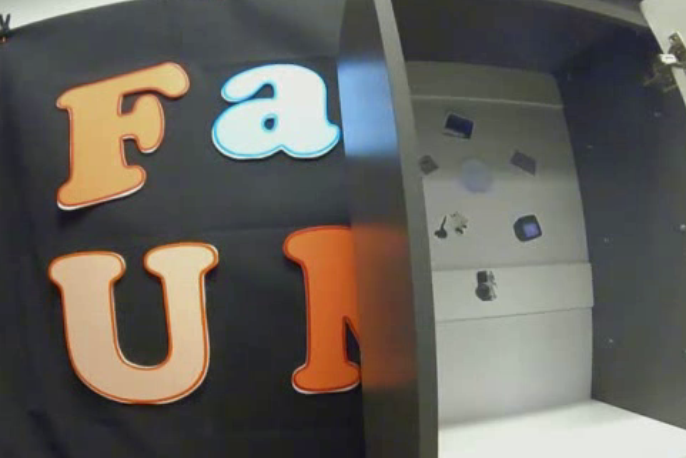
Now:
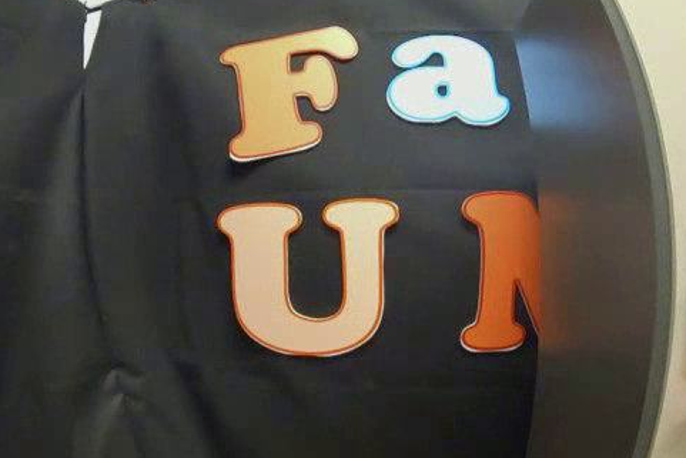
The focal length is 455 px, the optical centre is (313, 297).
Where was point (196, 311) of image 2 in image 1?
[40, 360]
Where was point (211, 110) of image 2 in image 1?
[47, 156]
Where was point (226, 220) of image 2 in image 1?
[55, 270]
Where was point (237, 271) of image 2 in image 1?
[69, 321]
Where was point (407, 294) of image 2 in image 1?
[232, 338]
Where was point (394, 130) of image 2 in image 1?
[218, 169]
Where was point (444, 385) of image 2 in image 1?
[279, 429]
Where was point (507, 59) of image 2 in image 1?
[334, 84]
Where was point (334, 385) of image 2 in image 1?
[174, 432]
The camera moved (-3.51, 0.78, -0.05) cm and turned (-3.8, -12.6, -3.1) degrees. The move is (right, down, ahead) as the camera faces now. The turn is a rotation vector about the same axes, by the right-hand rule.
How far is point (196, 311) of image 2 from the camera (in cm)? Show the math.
In image 1: (40, 360)
Lens distortion: too large to triangulate
Depth ≈ 22.6 cm
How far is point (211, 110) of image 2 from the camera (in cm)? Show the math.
In image 1: (47, 156)
Lens distortion: too large to triangulate
Depth ≈ 21.7 cm
